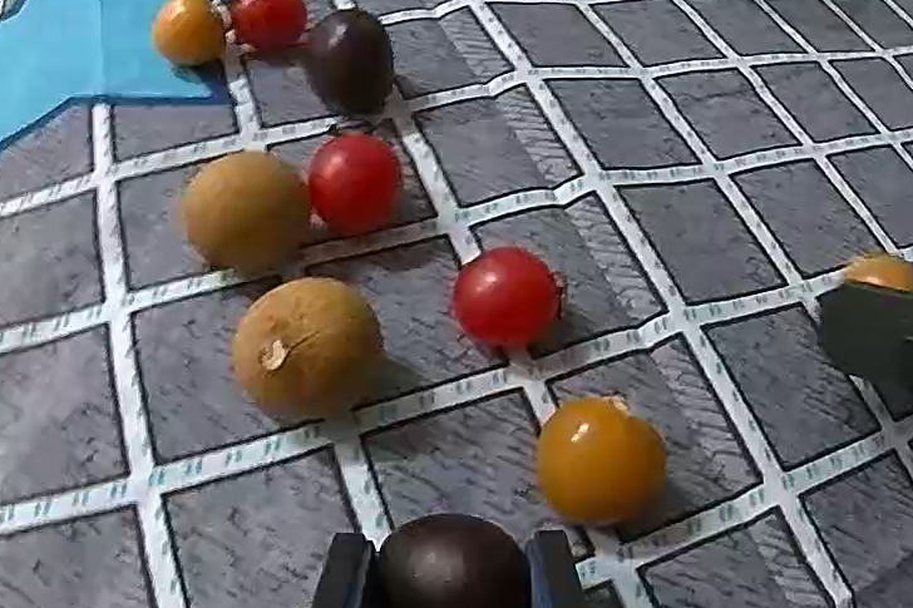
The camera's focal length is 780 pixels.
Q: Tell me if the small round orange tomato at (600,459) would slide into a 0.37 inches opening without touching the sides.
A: no
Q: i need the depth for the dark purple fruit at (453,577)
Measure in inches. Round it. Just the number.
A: 4
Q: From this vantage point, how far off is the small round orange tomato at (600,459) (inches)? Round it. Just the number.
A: 5
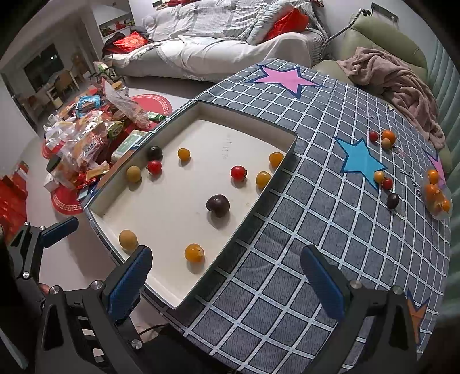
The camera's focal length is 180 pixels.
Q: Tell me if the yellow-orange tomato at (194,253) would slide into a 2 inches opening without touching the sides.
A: yes
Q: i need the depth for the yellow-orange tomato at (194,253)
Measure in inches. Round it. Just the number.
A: 7
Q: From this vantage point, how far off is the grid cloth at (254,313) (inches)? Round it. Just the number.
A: 7
